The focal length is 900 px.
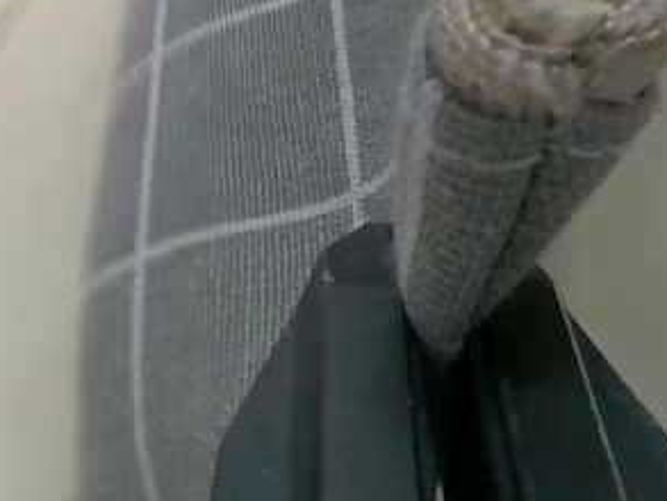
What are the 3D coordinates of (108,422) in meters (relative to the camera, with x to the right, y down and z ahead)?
(-0.038, 0.029, 0.154)

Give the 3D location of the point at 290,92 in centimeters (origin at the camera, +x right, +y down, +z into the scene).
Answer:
(-0.8, -2.8, 16.0)

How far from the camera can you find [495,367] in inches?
2.64

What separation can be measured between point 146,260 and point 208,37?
1.92 inches

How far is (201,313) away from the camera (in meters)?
0.150

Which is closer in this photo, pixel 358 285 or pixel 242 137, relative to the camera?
pixel 358 285

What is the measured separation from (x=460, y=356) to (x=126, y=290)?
0.344 ft

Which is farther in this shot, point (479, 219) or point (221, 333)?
point (221, 333)

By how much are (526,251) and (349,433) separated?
1.8 centimetres

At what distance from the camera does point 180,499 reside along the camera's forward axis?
0.137m

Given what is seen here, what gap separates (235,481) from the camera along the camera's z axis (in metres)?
0.062

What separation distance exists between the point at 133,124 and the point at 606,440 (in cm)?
14.5

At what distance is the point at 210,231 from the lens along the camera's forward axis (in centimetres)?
15.7

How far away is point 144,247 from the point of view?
166 mm

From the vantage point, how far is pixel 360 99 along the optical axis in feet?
0.491

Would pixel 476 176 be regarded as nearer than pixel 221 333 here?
Yes

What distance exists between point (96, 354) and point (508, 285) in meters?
0.115

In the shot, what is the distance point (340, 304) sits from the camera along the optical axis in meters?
0.071

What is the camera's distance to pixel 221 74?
0.569 ft

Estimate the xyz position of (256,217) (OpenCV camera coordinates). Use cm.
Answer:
(-1.3, -0.6, 15.2)
